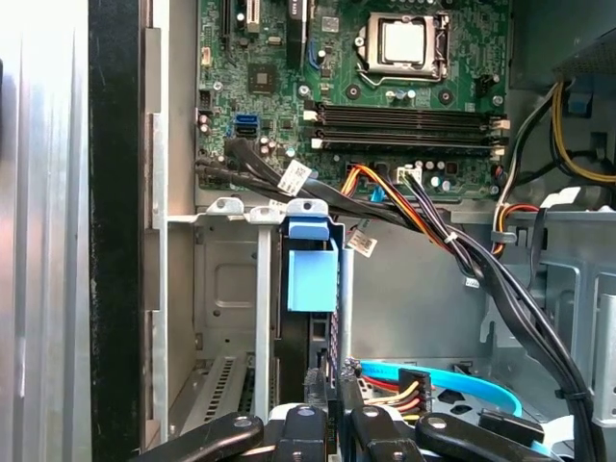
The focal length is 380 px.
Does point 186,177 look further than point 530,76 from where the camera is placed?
No

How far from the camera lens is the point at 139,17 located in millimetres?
137

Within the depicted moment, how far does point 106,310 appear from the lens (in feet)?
0.461

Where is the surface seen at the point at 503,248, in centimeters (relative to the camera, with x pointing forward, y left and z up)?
(28.5, -14.7, -1.0)

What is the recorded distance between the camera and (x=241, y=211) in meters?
0.158

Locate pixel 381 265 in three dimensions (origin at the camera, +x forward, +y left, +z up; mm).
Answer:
(329, -64, -26)

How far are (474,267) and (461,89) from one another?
0.150 meters

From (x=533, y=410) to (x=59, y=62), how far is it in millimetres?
445

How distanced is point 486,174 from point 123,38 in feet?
0.908

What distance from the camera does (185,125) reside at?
26.9cm

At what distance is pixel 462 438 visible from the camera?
0.323 feet

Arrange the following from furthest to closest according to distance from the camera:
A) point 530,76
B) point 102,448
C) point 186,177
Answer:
point 530,76 → point 186,177 → point 102,448

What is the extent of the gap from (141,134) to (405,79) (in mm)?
228

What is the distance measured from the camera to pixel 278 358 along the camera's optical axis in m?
0.168

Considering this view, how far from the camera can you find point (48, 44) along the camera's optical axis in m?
0.299

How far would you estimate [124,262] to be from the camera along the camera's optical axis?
0.460ft

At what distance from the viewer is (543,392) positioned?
0.259 m

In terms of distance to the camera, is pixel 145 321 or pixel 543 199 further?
pixel 543 199

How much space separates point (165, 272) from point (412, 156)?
0.715ft

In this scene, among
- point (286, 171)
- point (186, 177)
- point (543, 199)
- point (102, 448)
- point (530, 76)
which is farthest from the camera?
point (543, 199)

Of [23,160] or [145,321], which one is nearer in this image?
[145,321]

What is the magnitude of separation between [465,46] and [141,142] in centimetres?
27.5

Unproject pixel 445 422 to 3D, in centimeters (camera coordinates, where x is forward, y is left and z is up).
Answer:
(10.6, -3.8, -5.2)
